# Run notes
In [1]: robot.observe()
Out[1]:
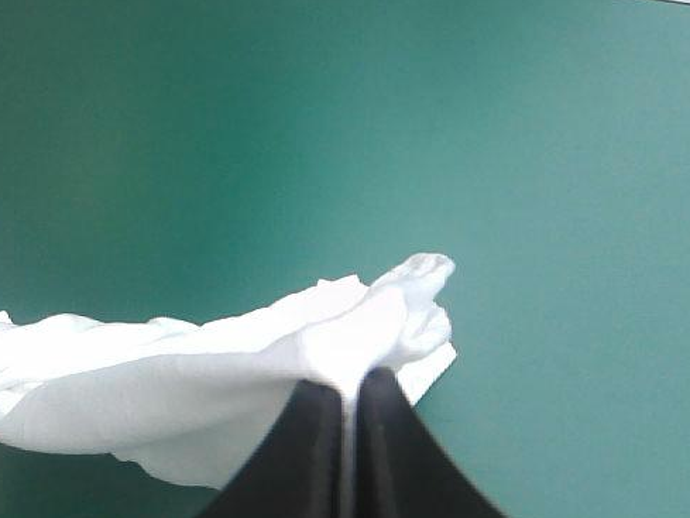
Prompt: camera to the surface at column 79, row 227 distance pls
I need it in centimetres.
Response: 47.4 cm

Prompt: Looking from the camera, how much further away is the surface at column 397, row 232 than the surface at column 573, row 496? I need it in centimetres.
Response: 7.0 cm

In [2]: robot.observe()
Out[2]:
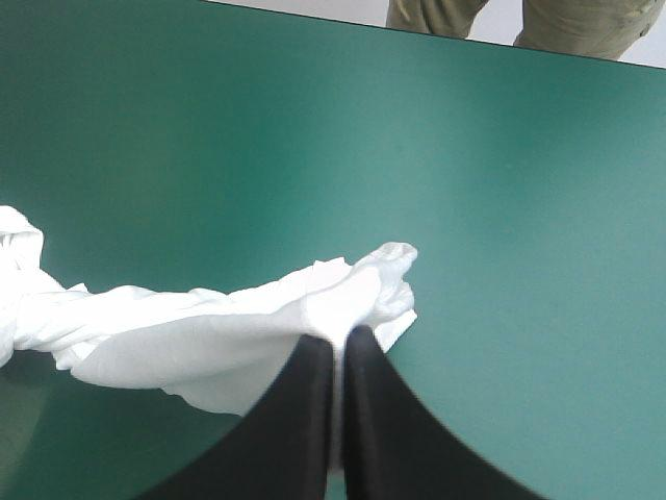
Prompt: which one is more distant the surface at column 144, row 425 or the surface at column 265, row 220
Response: The surface at column 265, row 220

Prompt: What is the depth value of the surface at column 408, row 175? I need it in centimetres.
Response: 47.7 cm

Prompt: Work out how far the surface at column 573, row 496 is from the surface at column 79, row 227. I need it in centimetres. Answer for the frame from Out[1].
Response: 35.0 cm

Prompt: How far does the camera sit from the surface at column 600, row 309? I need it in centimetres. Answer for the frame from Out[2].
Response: 41.2 cm

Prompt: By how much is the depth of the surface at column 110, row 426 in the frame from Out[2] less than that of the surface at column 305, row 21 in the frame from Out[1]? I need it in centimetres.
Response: 13.2 cm

